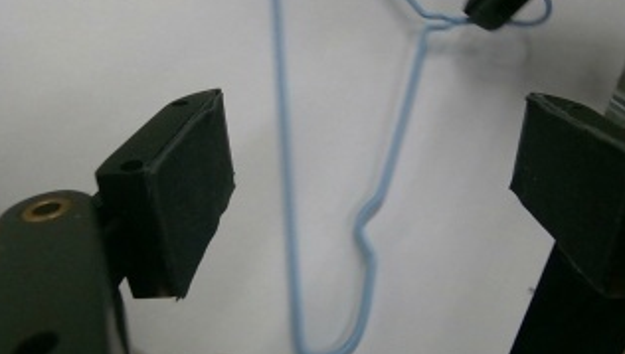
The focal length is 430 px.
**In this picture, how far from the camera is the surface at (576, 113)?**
9.0 cm

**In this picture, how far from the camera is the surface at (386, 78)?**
27.9 cm

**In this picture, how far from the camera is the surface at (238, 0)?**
28.8 cm

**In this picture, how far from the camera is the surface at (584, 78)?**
30.9 cm

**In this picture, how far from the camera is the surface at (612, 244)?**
7.5 cm

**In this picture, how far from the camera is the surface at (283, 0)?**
29.4 cm

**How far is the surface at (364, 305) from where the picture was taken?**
21.4 cm

